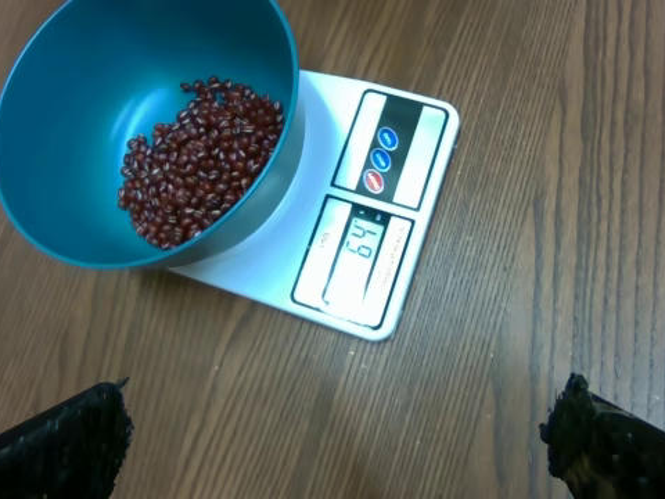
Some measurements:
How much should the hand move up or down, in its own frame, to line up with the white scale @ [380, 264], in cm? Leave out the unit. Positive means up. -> -5.0
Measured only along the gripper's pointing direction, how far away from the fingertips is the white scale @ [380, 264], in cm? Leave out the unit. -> 16.0
